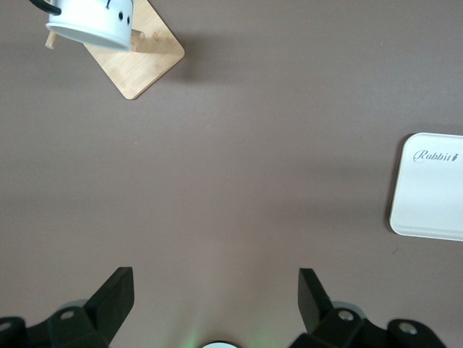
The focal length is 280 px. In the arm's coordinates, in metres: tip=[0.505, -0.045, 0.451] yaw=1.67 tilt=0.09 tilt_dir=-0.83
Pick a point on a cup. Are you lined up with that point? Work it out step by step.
Cup: at (92, 20)
Spot straight below the gripper: (244, 175)
Gap right in the image ~ -0.153 m
Gap up in the image ~ 0.214 m
Image right, in the arm's axes = (cos(yaw), sin(yaw)) = (cos(1.67), sin(1.67)) = (-0.099, 0.995)
Image up, in the arm's axes = (-sin(yaw), cos(yaw)) = (-0.995, -0.099)
Move = gap right * image right + gap up * image up = -0.153 * (-0.099, 0.995) + 0.214 * (-0.995, -0.099) = (-0.198, -0.173) m
Goal = tip + move = (0.505, -0.045) + (-0.198, -0.173) = (0.307, -0.218) m
Distance to move = sqrt((-0.198)**2 + (-0.173)**2) = 0.263 m
Lined up (within 0.02 m)? 0.263 >= 0.02, so no
